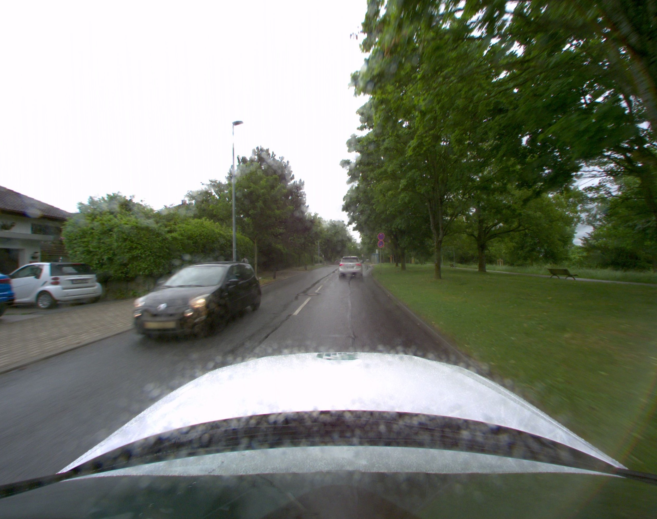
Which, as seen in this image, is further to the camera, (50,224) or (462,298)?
(50,224)

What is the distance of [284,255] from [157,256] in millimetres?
20579

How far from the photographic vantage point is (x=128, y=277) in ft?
36.2

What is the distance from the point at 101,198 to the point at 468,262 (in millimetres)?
51120

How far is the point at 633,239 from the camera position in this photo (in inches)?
634

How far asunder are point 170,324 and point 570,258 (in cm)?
3814

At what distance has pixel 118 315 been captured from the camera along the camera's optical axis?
6.97 m

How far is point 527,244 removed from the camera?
28.7m

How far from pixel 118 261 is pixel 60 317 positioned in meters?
4.29

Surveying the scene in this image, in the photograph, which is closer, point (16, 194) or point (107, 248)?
point (107, 248)

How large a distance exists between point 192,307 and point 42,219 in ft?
83.2

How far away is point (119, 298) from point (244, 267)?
696 centimetres

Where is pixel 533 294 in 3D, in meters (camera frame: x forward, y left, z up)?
(7.33, -6.03, -1.01)

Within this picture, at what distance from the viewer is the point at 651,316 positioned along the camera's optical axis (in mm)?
4164

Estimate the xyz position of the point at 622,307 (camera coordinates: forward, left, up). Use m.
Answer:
(5.18, -6.16, -0.98)

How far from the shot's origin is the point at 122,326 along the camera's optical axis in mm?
5842

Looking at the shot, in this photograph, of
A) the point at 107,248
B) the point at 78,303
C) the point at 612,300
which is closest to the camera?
the point at 612,300

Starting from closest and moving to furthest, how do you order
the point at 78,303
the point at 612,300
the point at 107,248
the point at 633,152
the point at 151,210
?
the point at 633,152
the point at 612,300
the point at 78,303
the point at 107,248
the point at 151,210

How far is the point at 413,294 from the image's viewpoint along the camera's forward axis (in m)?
8.82

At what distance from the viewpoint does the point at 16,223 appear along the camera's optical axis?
61.2 ft

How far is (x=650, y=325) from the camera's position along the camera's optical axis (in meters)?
3.59

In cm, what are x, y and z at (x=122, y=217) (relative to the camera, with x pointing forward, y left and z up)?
(1085, 872, 176)

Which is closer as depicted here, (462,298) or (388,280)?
(462,298)
